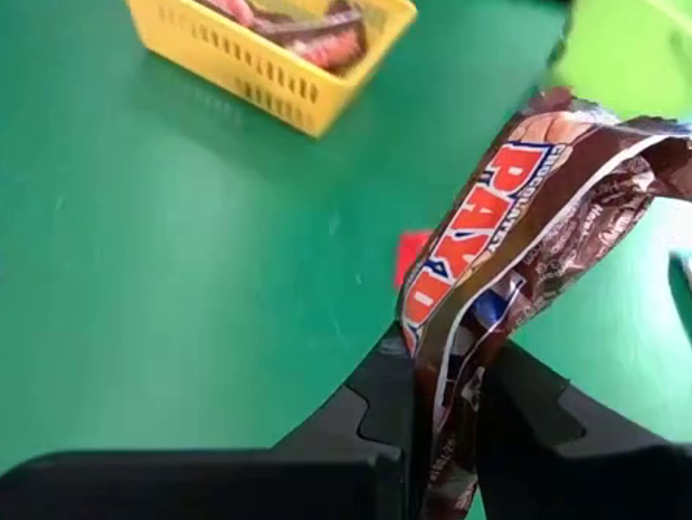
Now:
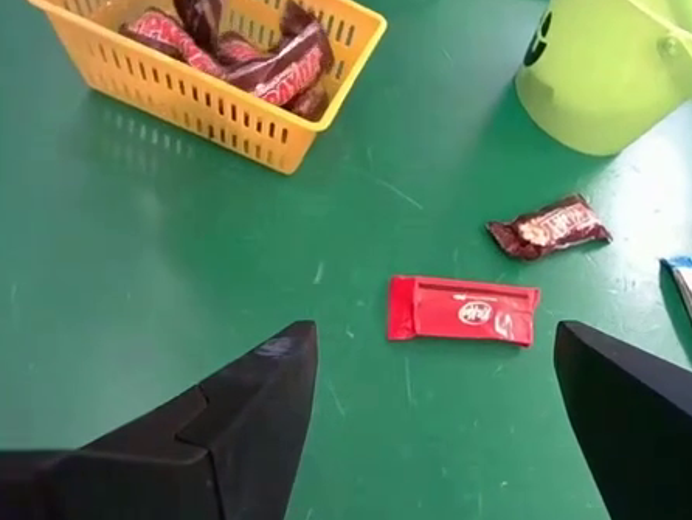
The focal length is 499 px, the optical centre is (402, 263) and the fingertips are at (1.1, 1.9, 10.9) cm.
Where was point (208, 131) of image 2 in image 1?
[246, 90]
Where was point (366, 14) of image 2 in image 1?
[397, 0]
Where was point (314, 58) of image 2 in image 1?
[349, 36]
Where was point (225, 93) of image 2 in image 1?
[262, 49]
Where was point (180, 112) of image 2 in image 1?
[223, 72]
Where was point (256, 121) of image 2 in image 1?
[289, 79]
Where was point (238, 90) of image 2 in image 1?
[274, 45]
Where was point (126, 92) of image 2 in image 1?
[178, 52]
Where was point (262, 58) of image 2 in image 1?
[302, 24]
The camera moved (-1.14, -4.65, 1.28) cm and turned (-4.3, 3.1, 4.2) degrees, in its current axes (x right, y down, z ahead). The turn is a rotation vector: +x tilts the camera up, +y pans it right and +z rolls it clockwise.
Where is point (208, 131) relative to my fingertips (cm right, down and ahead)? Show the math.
Same point in image 1: (246, 90)
Lens distortion: small
Without the rotation = (246, 90) rotated by (4.3, -3.1, -4.2) degrees = (196, 57)
Parallax in y = 57 - 131 = -74 px
Pixels from centre = 57 - 263 = -206 px
Depth = (focal length × move down - pixels from centre × move ahead) / parallax = (499 × (-4.65) - (-206) × 1.28) / (-74) = (-2320.35 - (-263.68)) / (-74) = -2056.67 / (-74) = 27.8 cm
Right of the camera = (x - centre x) × depth / focal length = (208 - 402) × 27.8 / 499 = -10.8 cm
Down from the camera = (y - centre y) × depth / focal length = (131 - 263) × 27.8 / 499 = -7.4 cm
From the fingertips = (right, down, depth) - fingertips = (-10.8, -7.4, 27.8) - (1.1, 1.9, 10.9) = (-11.9, -9.3, 16.9) cm
If I closed now, would that point be between the fingertips? no
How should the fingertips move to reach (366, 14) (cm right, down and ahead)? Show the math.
Same point in image 1: (397, 0)
Lens distortion: small
Without the rotation = (397, 0) rotated by (4.3, -3.1, -4.2) degrees = (348, -49)
Parallax in y = -49 - 14 = -63 px
Pixels from centre = -49 - 263 = -312 px
Depth = (focal length × move down - pixels from centre × move ahead) / parallax = (499 × (-4.65) - (-312) × 1.28) / (-63) = (-2320.35 - (-399.36)) / (-63) = -1920.99 / (-63) = 30.5 cm
Right of the camera = (x - centre x) × depth / focal length = (366 - 402) × 30.5 / 499 = -2.2 cm
Down from the camera = (y - centre y) × depth / focal length = (14 - 263) × 30.5 / 499 = -15.2 cm
From the fingertips = (right, down, depth) - fingertips = (-2.2, -15.2, 30.5) - (1.1, 1.9, 10.9) = (-3.3, -17.1, 19.6) cm
If I closed now, would that point be between the fingertips? no
